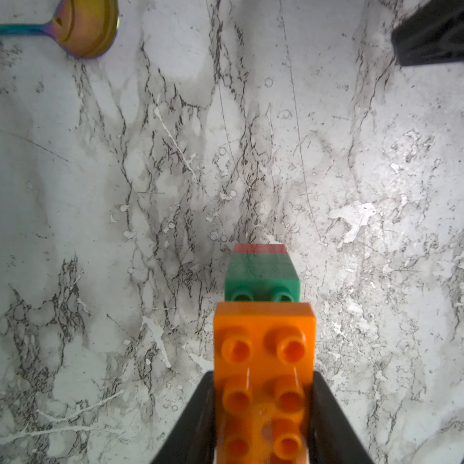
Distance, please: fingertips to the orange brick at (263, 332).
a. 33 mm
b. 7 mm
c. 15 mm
a. 33 mm

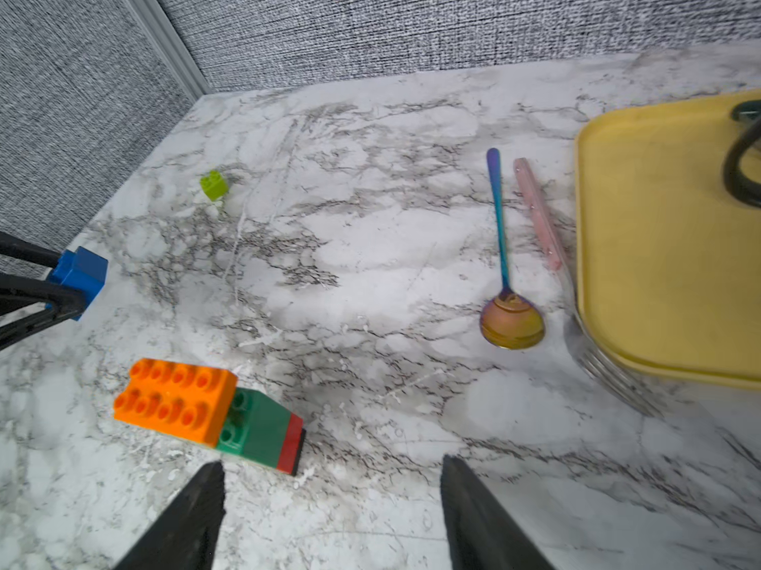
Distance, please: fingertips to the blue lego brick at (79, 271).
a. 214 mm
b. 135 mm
a. 214 mm

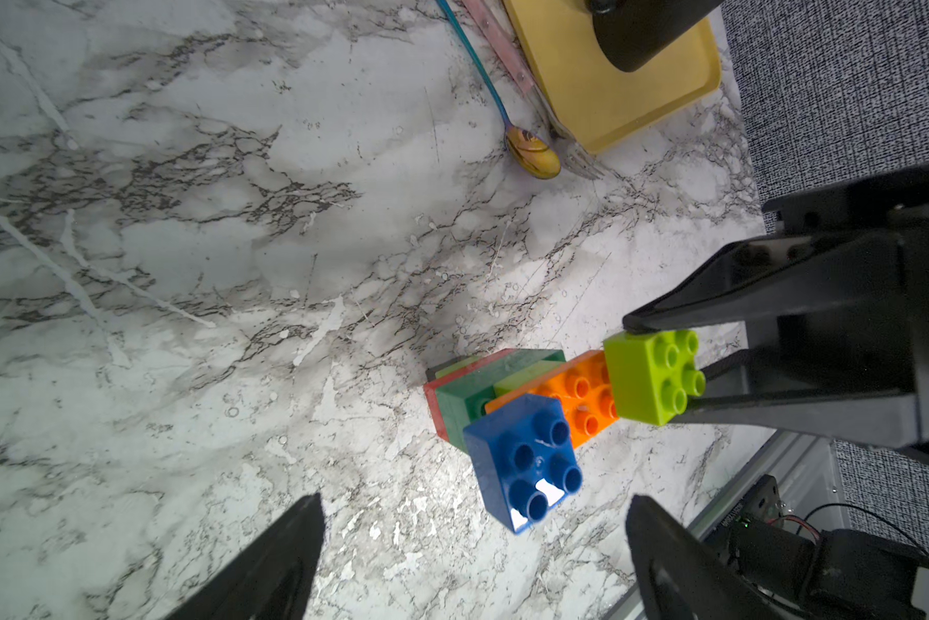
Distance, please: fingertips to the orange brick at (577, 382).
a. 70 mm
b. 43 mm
a. 70 mm

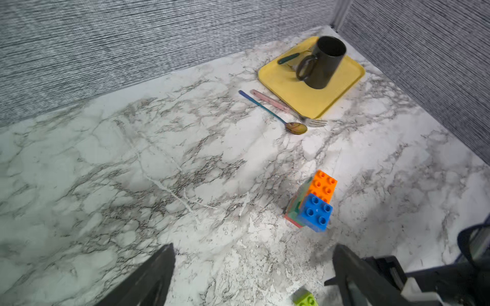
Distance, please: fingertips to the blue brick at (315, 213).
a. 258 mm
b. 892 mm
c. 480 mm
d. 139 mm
d. 139 mm

